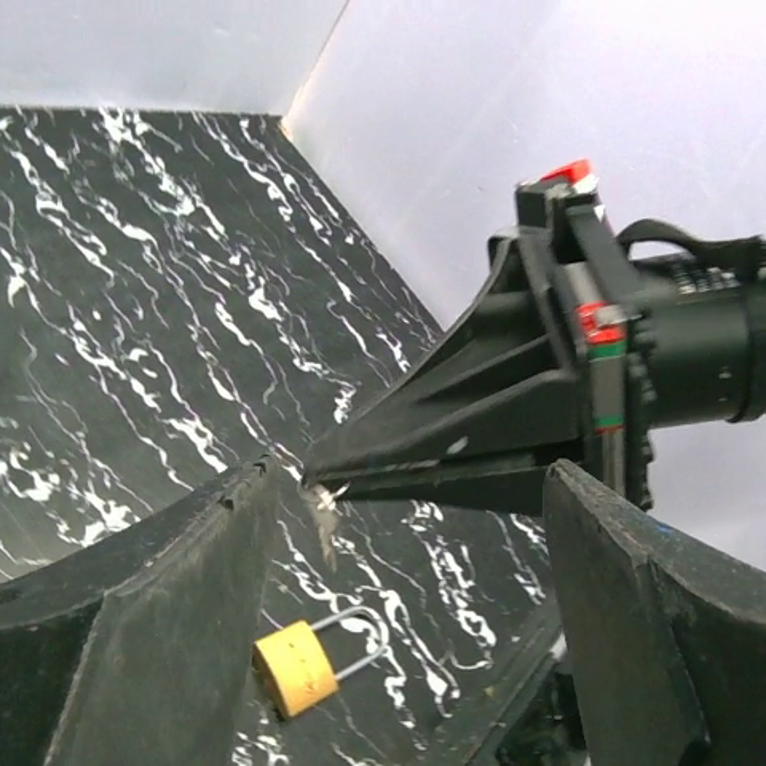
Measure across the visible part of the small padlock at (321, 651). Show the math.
True size ~ 4.9 cm
Opposite edges: (307, 622), (338, 684)
Apparent size = sqrt((338 - 307)**2 + (684 - 622)**2) = 69 px
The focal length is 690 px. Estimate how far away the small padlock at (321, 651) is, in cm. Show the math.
Distance = focal length * true size / apparent size = 690 * 4.9 / 69 = 49.0 cm
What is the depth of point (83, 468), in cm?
50.2
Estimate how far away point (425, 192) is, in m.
0.886
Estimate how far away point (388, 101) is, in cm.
87.9
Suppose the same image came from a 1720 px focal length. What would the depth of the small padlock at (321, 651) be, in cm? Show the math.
Distance = focal length * true size / apparent size = 1720 * 4.9 / 69 = 122.1 cm
